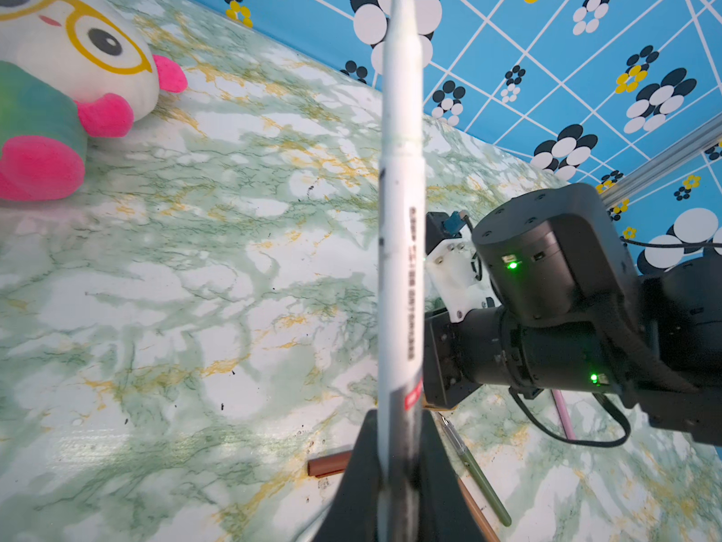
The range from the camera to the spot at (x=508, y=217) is 0.17 meters.
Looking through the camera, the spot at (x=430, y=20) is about 0.47 meters away.
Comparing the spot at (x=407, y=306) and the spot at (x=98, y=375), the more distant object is the spot at (x=98, y=375).
